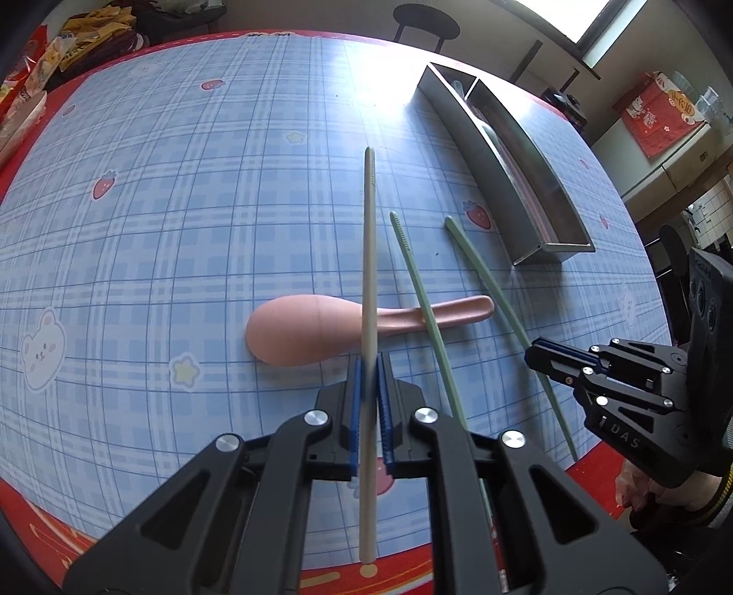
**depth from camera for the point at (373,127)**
The depth of the point at (373,127) is 9.2 inches.

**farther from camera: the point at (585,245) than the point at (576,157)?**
No

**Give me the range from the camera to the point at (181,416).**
From where the picture was taken, the point at (181,416) is about 4.7 inches away.

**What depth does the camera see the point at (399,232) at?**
Looking through the camera, the point at (399,232) is about 7.2 inches away.

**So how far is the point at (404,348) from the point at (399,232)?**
From the point at (404,348) to the point at (399,232) it is 3.0 inches.

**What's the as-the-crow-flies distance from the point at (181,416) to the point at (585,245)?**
The direct distance between the point at (181,416) and the point at (585,245) works out to 13.2 inches.

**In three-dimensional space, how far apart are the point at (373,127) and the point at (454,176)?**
The actual distance between the point at (373,127) and the point at (454,176) is close to 3.5 inches.

